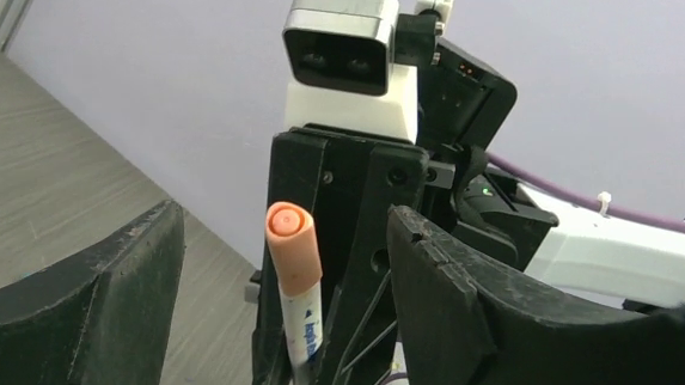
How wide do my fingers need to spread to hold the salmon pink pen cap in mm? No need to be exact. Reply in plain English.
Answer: Somewhere near 12 mm.
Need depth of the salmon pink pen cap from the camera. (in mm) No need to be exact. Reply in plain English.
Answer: 128 mm from the camera.
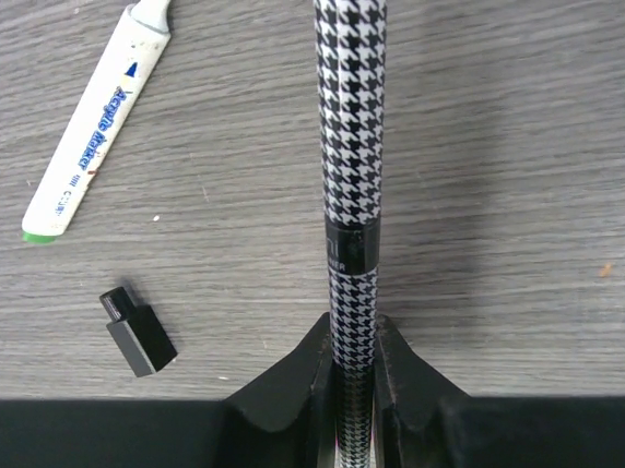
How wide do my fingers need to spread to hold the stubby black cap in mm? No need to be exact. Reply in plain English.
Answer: Somewhere near 17 mm.
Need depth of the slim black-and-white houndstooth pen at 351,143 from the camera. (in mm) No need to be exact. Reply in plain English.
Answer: 74 mm from the camera.
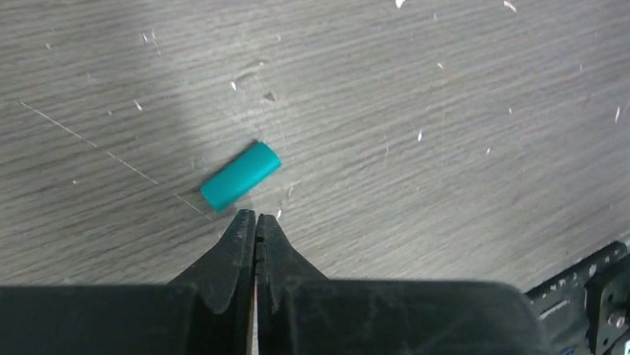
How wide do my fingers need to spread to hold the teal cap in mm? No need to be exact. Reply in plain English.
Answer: Somewhere near 12 mm.
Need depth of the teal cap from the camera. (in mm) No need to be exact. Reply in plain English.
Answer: 154 mm from the camera.
